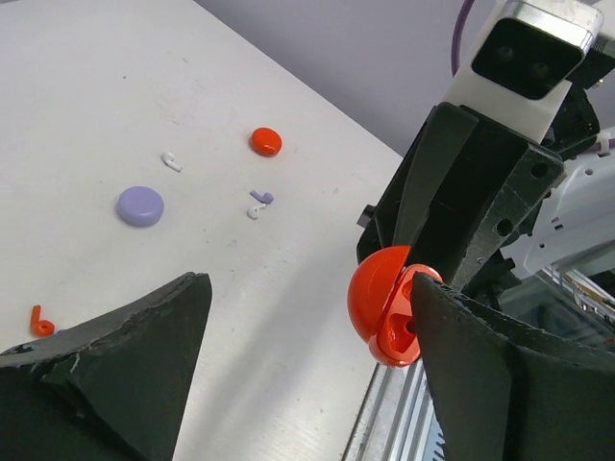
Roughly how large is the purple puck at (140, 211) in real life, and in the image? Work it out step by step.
Real size ≈ 4.7 cm
Opposite edges: (140, 186), (140, 226)
Size in the image = 226 − 186 = 40 px
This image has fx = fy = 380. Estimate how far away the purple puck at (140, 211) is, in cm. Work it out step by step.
Distance = focal length × real size / size in the image = 380 × 4.7 / 40 = 44.6 cm
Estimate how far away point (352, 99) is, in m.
0.747
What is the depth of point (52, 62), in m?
0.504
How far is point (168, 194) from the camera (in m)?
0.473
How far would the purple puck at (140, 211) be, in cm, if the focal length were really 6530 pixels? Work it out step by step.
Distance = focal length × real size / size in the image = 6530 × 4.7 / 40 = 767.3 cm
